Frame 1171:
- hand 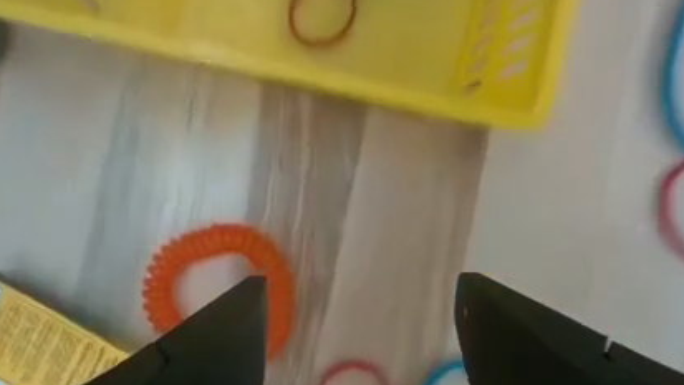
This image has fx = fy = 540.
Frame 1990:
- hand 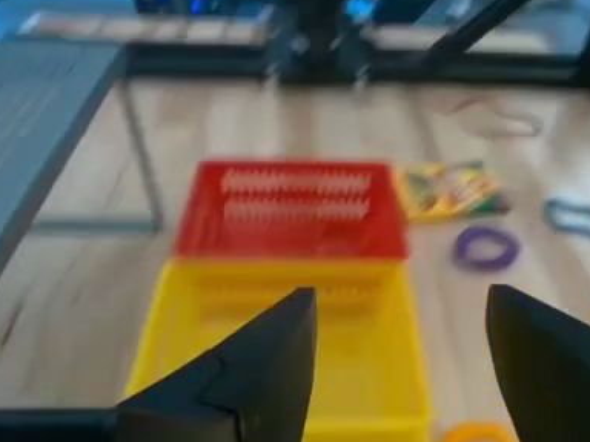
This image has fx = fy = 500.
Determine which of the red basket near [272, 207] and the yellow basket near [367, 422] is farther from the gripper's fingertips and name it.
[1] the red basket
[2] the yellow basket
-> [1] the red basket
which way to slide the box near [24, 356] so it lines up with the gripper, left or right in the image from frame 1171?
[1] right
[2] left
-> [1] right
